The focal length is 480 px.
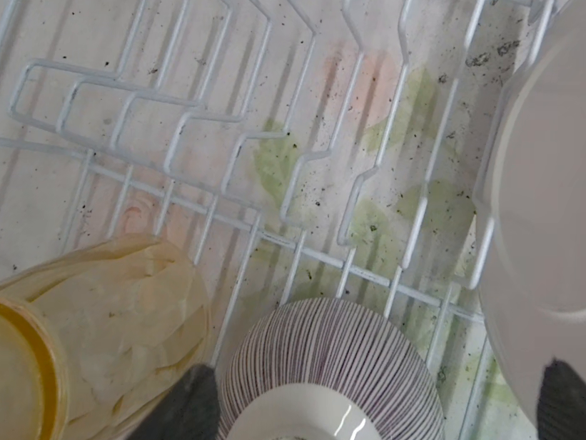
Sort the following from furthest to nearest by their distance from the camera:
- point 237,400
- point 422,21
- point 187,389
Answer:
point 422,21 > point 237,400 > point 187,389

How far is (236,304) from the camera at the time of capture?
11.47 inches

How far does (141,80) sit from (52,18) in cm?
7.2

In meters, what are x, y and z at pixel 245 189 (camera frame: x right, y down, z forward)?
(-0.026, -0.018, 0.286)

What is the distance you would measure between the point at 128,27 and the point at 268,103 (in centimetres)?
10.1

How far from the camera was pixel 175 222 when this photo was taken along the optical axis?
30.0cm

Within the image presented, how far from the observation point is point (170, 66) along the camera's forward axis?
0.29 meters

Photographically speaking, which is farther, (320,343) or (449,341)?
(449,341)

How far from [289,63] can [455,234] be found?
0.13m

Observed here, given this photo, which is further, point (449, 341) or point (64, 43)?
point (64, 43)

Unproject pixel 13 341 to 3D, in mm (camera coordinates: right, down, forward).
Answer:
(-90, 35, 191)

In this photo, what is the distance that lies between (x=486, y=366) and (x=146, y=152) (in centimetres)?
22.1

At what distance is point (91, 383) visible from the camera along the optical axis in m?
0.20

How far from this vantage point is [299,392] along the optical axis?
0.686 feet

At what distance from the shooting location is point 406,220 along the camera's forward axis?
10.25 inches

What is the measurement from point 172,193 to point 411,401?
0.16 meters

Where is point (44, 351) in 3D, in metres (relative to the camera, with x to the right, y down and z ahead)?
(-0.081, 0.039, 0.192)

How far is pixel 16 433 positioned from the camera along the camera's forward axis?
0.644ft

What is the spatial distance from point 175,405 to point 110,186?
23.9cm

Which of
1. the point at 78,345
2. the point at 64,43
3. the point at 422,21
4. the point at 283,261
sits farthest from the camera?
the point at 64,43

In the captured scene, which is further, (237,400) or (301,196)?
(301,196)

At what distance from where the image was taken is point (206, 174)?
29.3cm

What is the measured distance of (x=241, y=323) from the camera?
29.2cm
